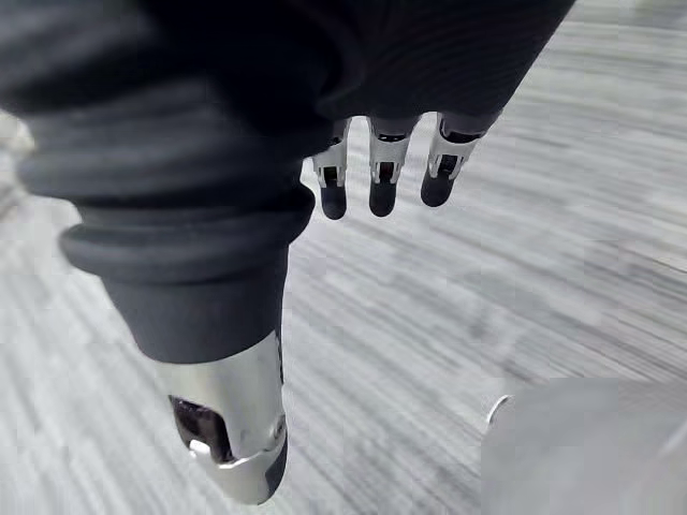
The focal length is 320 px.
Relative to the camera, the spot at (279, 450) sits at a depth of 7.5 centimetres.
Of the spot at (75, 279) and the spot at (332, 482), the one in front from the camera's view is the spot at (332, 482).
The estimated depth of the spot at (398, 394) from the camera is 57.4 centimetres.
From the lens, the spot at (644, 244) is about 53.3 centimetres away.
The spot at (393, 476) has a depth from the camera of 52.5 centimetres.
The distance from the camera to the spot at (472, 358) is 55.6 centimetres.
